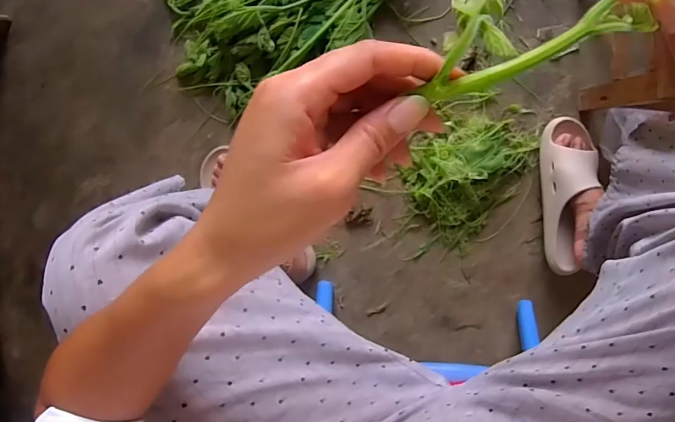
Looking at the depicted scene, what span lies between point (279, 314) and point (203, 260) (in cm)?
24.8

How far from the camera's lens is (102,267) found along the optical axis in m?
0.323

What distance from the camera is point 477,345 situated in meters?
0.770

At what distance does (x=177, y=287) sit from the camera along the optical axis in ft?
0.681

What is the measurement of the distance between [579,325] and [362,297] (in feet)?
1.440

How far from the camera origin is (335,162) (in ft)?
0.614

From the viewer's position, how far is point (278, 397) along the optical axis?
0.392 m

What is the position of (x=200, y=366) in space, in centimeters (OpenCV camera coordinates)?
(-11.4, 12.3, 35.4)

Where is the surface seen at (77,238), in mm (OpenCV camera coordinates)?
(-208, 21, 330)

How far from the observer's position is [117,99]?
2.542ft

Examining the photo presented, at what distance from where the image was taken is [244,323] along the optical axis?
1.304ft

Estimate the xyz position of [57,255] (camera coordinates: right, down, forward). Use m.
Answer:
(-0.231, 0.035, 0.332)

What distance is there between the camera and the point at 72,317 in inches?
12.14

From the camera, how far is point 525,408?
38.6cm
